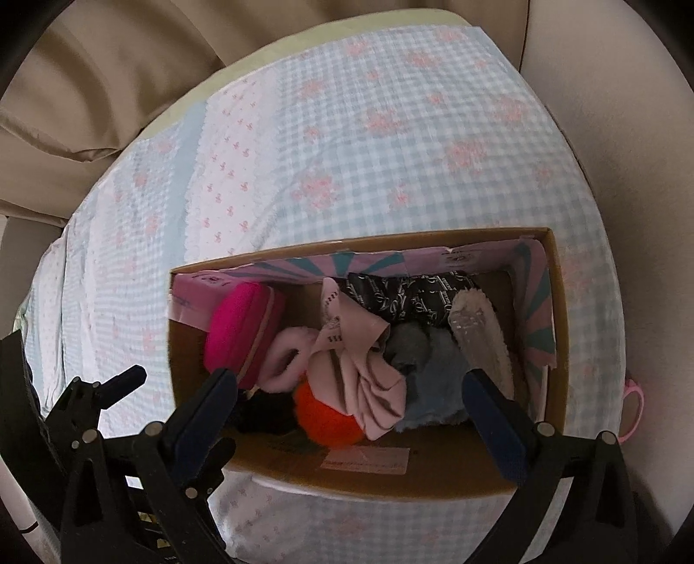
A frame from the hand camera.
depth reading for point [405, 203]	252 mm
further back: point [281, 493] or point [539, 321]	point [281, 493]
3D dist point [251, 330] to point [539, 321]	222 mm
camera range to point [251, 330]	214 mm
